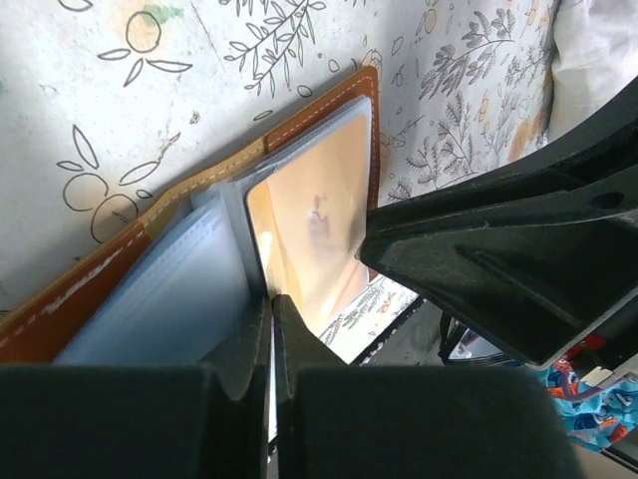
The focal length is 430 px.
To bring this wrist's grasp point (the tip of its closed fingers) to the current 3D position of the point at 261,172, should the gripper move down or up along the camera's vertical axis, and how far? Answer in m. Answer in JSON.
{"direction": "up", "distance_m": 0.039}

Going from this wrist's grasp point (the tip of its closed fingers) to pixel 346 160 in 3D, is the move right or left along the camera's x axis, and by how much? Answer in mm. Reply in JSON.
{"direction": "right", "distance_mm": 25}

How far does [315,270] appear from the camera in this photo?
0.156 metres

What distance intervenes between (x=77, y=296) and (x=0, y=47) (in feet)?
0.172

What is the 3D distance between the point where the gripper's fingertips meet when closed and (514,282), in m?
0.085

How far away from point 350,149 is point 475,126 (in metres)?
0.145

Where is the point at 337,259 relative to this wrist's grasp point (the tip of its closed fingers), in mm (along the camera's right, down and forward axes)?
(22, -12, 18)

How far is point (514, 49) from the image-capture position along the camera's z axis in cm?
27.1

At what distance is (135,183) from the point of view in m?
0.099

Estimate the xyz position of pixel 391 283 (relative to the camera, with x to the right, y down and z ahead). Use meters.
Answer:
(0.040, 0.025, 0.247)

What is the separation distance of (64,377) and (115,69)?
75mm

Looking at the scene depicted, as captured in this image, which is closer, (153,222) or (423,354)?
(153,222)

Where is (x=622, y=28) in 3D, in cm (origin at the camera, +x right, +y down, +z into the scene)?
(19.8, -13.8, 29.8)

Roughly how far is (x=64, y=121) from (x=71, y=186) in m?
0.014

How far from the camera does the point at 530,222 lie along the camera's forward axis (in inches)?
5.67

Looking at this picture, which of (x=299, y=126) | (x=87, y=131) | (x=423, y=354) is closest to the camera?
(x=87, y=131)

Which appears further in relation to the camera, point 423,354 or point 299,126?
point 423,354

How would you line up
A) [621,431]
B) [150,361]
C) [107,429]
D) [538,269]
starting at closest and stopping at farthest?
[107,429]
[150,361]
[538,269]
[621,431]

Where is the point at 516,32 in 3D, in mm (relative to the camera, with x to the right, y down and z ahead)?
(116, -122, 263)

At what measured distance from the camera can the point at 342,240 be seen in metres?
0.164

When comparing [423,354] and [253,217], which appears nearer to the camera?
[253,217]

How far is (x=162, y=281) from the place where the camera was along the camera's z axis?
0.103 meters

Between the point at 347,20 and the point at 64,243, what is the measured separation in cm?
10.9

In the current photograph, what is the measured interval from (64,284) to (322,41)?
10.1cm

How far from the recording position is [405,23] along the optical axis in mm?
166

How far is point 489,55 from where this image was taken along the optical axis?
0.797 feet

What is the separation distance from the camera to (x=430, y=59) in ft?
0.628
